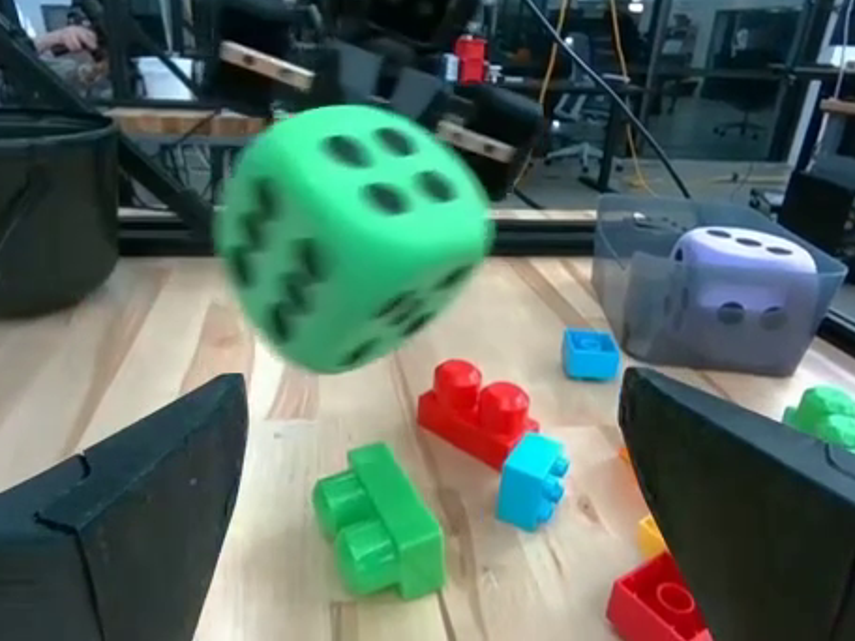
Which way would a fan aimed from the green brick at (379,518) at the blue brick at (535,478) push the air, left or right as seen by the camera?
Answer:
right
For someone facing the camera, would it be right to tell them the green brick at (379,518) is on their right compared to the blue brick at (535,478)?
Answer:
yes
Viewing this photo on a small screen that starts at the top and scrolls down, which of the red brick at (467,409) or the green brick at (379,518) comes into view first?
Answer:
the red brick
